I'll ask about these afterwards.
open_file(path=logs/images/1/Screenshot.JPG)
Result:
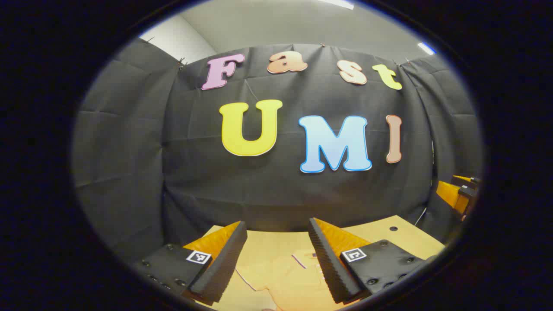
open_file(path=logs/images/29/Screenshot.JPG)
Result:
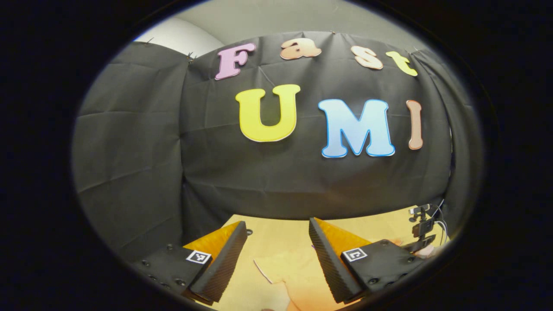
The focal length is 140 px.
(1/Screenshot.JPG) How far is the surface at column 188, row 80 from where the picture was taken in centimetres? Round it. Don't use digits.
Eighty-two centimetres.
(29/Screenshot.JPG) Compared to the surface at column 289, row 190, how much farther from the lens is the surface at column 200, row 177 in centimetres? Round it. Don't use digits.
Twelve centimetres.
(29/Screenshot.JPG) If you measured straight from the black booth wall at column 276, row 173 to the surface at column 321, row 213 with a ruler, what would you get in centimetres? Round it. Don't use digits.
Thirty-four centimetres.
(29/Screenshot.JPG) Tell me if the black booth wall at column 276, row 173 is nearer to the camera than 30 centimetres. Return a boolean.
False
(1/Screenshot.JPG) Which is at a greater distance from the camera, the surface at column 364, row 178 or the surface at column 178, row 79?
The surface at column 178, row 79.
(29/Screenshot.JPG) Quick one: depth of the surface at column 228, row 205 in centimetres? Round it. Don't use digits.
Seventy-five centimetres.
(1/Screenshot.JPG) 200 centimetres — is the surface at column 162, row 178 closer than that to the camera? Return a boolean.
True
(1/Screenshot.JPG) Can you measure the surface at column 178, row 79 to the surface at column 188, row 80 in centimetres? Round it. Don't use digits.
Twenty centimetres.
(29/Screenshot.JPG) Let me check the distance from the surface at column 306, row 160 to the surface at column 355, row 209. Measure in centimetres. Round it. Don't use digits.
Forty-one centimetres.
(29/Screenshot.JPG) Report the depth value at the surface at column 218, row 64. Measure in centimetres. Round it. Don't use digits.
Seventy-nine centimetres.
